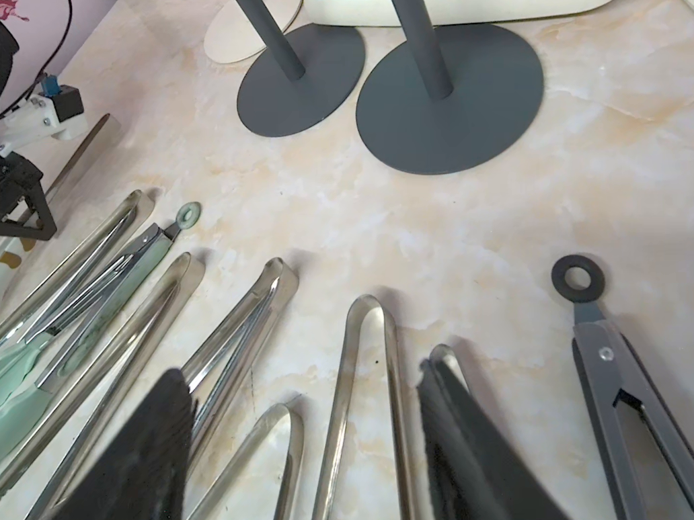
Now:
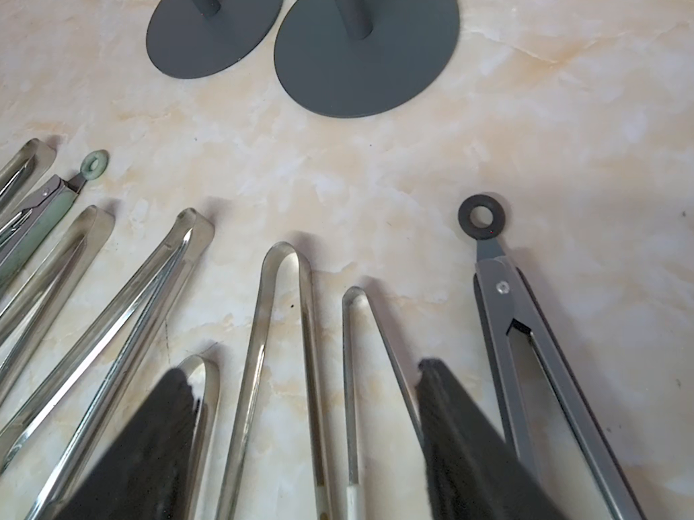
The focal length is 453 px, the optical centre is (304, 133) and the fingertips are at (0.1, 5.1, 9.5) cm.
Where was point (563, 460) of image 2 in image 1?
out of view
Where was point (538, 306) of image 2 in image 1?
[648, 378]
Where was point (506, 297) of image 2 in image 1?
[611, 365]
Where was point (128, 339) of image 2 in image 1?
[216, 384]
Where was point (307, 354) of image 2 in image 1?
[394, 413]
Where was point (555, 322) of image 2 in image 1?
[670, 398]
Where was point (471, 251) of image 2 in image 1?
[567, 315]
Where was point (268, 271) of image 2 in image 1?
[352, 324]
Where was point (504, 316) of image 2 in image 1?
[610, 385]
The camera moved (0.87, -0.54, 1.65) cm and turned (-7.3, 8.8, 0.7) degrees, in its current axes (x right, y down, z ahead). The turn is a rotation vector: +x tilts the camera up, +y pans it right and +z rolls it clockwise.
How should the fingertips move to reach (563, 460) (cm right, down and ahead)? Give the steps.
Same point in image 1: out of view, so can't triangulate
Estimated depth: about 18.9 cm
Right of the camera: about 10.8 cm
Down from the camera: about 12.8 cm
Offset = (right, down, depth) - fingertips = (10.8, 12.8, 18.9) - (0.1, 5.1, 9.5) = (10.7, 7.7, 9.4) cm
Between the fingers? no
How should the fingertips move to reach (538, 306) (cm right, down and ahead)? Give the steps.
Same point in image 1: (648, 378)
Lens distortion: small, but non-square pixels can throw off triangulation
Estimated depth: about 20.8 cm
Right of the camera: about 10.8 cm
Down from the camera: about 7.4 cm
Offset = (right, down, depth) - fingertips = (10.8, 7.4, 20.8) - (0.1, 5.1, 9.5) = (10.7, 2.3, 11.3) cm
Between the fingers? no
